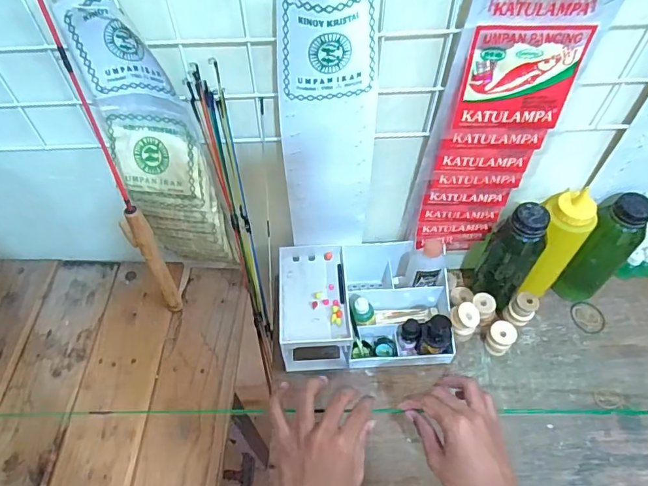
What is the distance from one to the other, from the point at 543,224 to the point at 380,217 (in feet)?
0.646

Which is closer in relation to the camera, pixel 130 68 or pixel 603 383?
pixel 130 68

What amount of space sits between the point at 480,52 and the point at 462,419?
0.335 metres

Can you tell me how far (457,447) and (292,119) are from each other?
34.3 centimetres

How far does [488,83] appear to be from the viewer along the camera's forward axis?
0.432 metres

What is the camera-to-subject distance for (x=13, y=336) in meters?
0.589

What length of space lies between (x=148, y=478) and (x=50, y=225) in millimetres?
345

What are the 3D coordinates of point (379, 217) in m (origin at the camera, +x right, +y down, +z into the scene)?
(0.075, -0.034, 0.641)

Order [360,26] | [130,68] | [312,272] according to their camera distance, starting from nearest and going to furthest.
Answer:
[360,26] → [130,68] → [312,272]

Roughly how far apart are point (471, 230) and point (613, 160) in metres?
0.175

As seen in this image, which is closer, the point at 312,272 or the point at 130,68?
the point at 130,68

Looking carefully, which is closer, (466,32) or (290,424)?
(466,32)

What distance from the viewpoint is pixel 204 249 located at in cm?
59.0

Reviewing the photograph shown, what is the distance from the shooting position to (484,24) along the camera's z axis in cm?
39.6

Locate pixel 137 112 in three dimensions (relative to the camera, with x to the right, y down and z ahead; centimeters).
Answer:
(-18.1, -12.7, 44.9)

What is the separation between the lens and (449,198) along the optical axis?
56.3 cm

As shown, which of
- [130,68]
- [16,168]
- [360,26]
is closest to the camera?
[360,26]

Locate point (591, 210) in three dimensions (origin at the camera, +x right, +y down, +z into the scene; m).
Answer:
(0.321, -0.039, 0.576)

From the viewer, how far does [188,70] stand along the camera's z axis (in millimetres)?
430

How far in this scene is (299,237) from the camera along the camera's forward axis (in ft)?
2.073

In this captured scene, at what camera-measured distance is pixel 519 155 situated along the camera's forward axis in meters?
0.501

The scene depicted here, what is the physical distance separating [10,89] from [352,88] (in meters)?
0.331

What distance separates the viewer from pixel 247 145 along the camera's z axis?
51.6 centimetres
